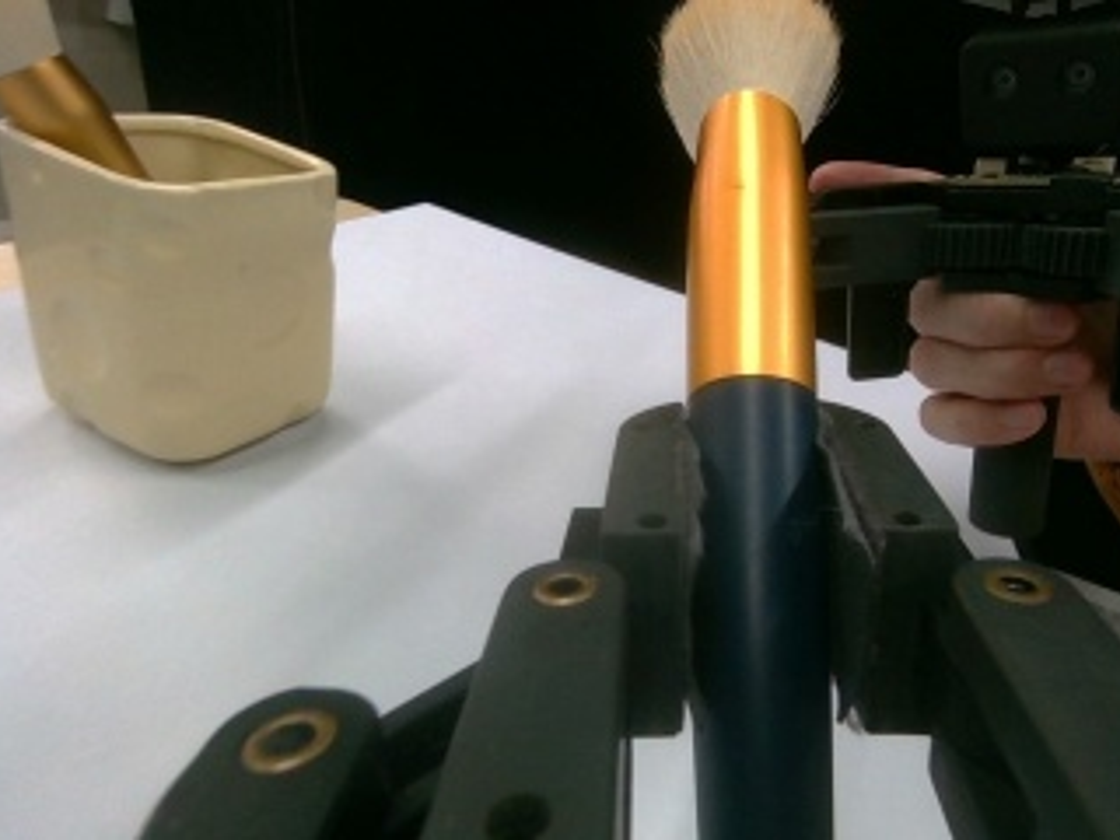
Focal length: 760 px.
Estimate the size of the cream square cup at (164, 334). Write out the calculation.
Physical size ~ 13.6 cm
Endpoints: (164, 117), (164, 460)
Size in the image = 460 - 117 = 343 px
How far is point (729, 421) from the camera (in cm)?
8.6
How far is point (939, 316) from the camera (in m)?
0.22
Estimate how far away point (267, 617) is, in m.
0.24
